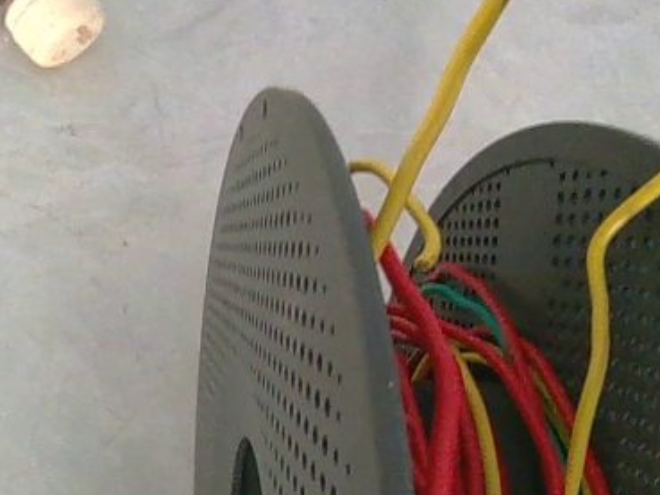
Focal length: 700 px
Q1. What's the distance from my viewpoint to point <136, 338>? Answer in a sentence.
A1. The camera sees point <136, 338> at a depth of 25.2 centimetres.

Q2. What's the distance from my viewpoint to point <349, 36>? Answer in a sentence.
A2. The camera sees point <349, 36> at a depth of 31.6 centimetres.

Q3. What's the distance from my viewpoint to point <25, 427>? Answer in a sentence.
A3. The camera sees point <25, 427> at a depth of 23.3 centimetres.

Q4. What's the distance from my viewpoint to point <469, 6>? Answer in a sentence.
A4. The camera sees point <469, 6> at a depth of 33.9 centimetres.

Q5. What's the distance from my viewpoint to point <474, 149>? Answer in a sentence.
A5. The camera sees point <474, 149> at a depth of 31.7 centimetres.

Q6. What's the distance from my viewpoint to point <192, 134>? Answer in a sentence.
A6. The camera sees point <192, 134> at a depth of 28.2 centimetres.

